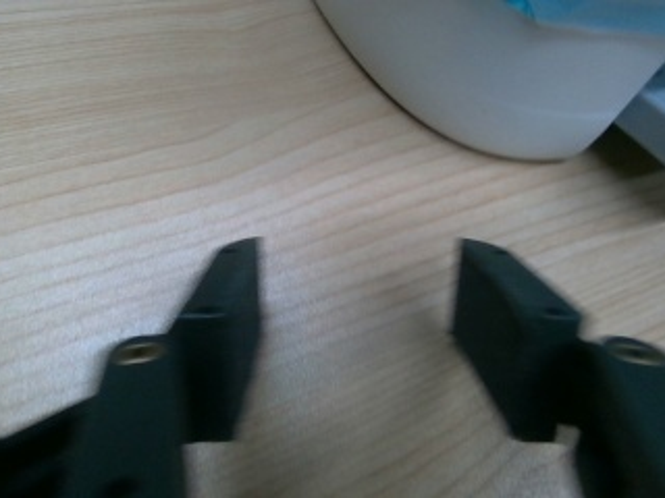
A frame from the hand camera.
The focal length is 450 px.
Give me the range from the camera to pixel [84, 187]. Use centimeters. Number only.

12.5

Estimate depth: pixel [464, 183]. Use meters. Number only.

0.137

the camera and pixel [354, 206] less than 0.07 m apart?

no

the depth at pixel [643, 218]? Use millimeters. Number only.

136

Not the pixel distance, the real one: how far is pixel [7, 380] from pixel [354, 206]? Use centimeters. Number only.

9.4

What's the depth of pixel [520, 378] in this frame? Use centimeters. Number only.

7.2

